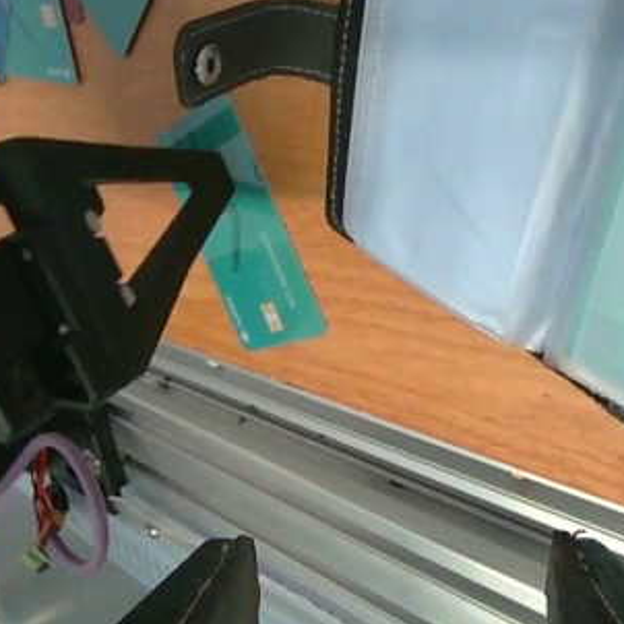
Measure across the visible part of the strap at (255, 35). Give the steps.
True span ≈ 1.9 cm
Edges: (249, 3), (263, 76)
Span in the image = √((263 − 249)² + (76 − 3)²) = 74 px
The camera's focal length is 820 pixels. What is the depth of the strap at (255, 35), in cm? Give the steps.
Distance from the camera = focal length × true span / span in the image = 820 × 1.9 / 74 = 21.1 cm
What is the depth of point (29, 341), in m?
0.199
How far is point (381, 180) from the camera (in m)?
0.207
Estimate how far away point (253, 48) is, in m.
0.209
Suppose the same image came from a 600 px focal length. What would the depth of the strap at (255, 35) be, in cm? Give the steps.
Distance from the camera = focal length × true span / span in the image = 600 × 1.9 / 74 = 15.4 cm
